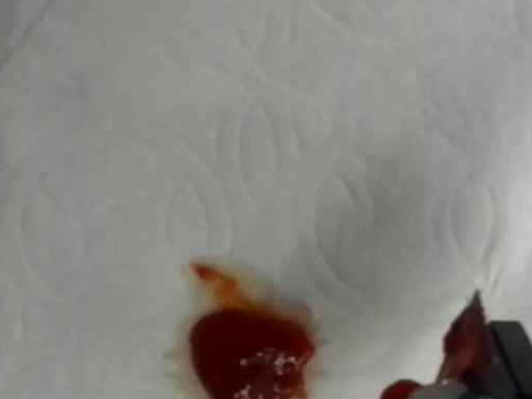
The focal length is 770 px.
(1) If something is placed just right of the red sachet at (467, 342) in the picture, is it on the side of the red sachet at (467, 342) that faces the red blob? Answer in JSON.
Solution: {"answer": "no"}
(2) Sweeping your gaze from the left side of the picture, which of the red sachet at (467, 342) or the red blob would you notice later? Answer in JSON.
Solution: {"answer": "the red sachet"}
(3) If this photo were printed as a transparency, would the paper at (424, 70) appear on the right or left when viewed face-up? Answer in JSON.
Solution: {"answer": "right"}
